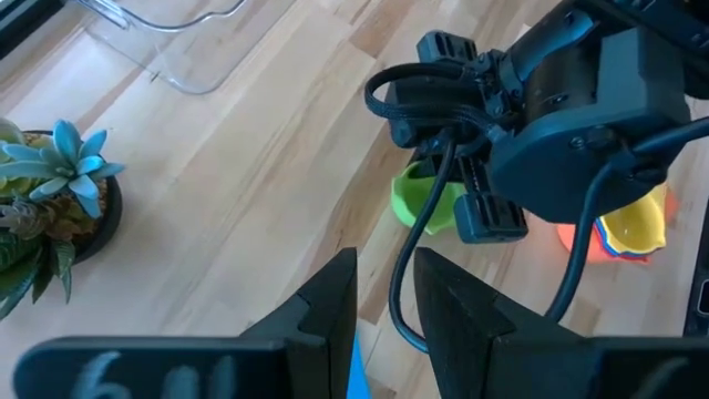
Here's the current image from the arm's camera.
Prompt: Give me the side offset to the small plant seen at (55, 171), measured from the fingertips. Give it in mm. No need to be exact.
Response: 197 millimetres left

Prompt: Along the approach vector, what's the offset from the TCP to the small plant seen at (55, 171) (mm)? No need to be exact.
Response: 116 millimetres

